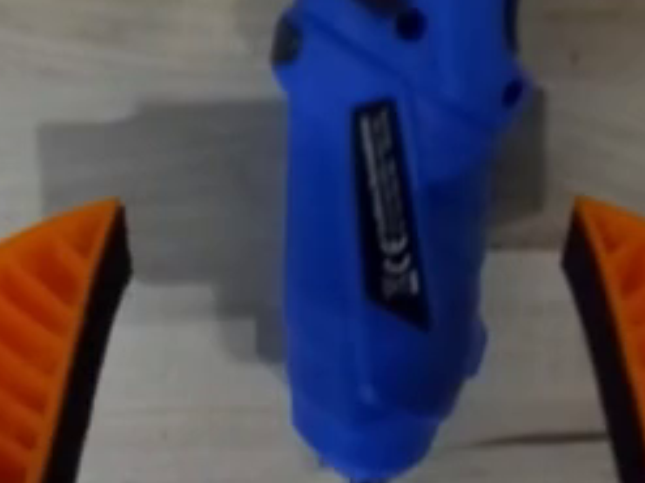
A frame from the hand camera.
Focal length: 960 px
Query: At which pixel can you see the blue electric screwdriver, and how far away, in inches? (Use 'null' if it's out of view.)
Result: (390, 150), 7.9 inches
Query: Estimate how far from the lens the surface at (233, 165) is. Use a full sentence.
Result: The distance from the camera to the surface at (233, 165) comes out to 9.5 inches.
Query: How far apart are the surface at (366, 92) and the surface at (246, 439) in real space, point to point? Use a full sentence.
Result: Going straight from the surface at (366, 92) to the surface at (246, 439) covers 4.7 inches.
